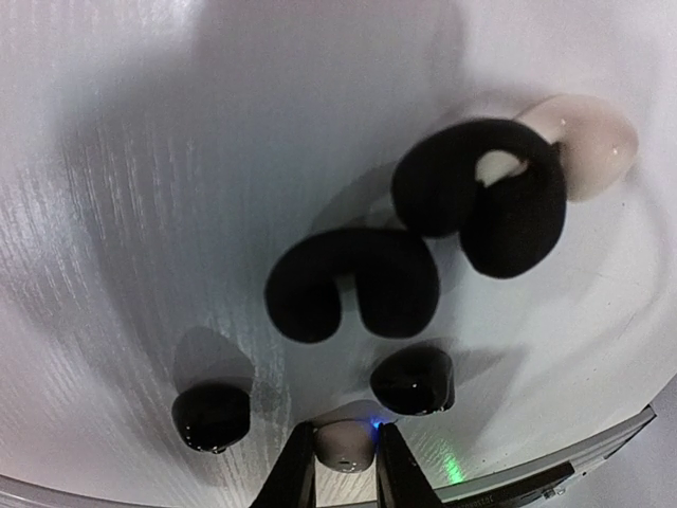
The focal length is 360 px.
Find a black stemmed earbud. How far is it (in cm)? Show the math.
Location: (391, 264)
Edge pixels: (266, 288), (438, 280)
Size in the image = √((438 − 266)² + (288 − 280)²) = 172 px
Physical size ≈ 2.7 cm
Distance from the camera = focal length × physical size ÷ size in the image = 360 × 2.7 ÷ 172 = 5.7 cm
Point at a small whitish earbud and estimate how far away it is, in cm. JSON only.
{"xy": [344, 443], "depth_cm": 8.9}
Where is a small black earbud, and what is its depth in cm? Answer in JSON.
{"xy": [413, 383], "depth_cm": 7.4}
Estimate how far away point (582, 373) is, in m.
0.111
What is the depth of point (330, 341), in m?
0.071
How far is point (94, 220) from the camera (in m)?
0.048
